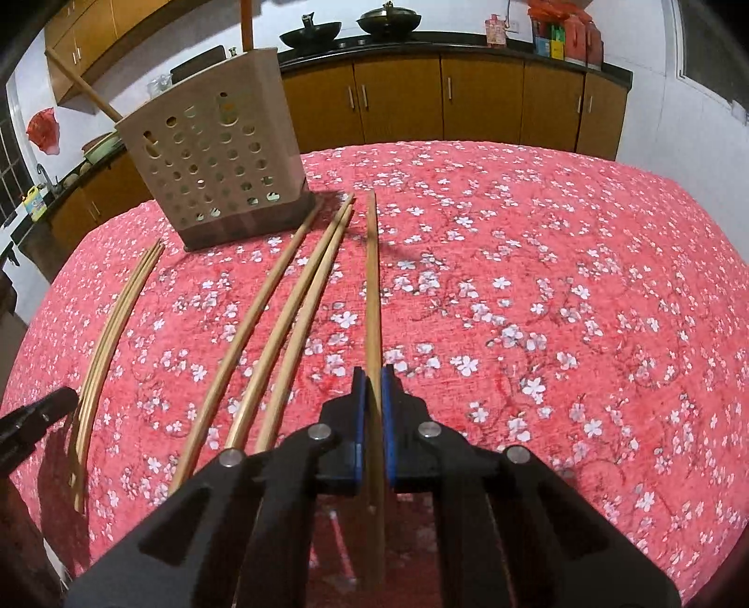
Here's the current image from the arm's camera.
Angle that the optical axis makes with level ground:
50°
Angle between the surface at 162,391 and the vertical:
90°
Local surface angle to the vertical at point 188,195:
3°
